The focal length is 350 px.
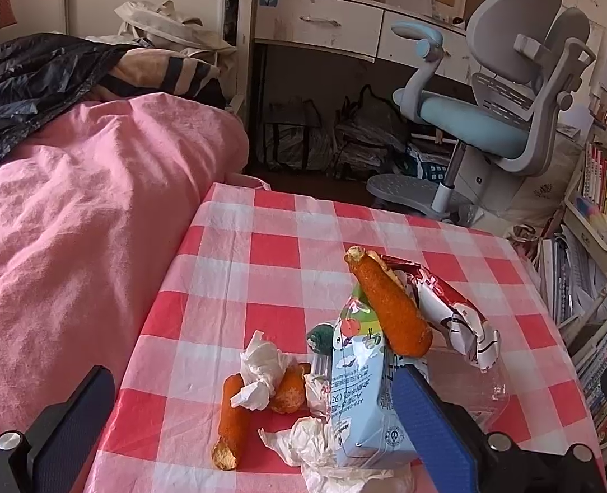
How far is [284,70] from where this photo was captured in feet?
4.917

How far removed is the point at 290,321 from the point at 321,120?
1.328 metres

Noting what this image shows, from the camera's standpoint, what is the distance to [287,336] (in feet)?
0.986

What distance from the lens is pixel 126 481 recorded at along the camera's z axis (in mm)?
166

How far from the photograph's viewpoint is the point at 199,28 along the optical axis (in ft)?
2.593

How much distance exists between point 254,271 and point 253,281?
0.014 m

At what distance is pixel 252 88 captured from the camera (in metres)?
1.155

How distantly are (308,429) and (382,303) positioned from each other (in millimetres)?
102

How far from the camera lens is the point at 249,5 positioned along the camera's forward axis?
842 millimetres

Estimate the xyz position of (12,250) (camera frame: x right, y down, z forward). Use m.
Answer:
(-0.272, -0.002, 0.241)

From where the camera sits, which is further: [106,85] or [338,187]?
[338,187]

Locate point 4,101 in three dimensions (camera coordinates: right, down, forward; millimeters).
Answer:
(-567, -310, 443)

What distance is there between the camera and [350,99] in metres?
1.559

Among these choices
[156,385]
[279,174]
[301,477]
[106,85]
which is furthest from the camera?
[279,174]

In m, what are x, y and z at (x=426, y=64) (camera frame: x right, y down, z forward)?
(0.299, -0.420, 0.687)

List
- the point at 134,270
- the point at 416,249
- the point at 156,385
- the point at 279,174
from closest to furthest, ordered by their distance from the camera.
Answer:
the point at 156,385
the point at 134,270
the point at 416,249
the point at 279,174

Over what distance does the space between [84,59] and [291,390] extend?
68.2cm

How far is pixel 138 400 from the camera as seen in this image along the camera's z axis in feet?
0.708

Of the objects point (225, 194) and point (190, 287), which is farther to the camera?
point (225, 194)

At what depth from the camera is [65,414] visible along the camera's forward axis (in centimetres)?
6.7

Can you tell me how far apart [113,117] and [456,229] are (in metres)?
0.570

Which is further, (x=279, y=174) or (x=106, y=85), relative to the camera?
(x=279, y=174)

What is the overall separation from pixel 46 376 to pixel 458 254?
49.1 cm
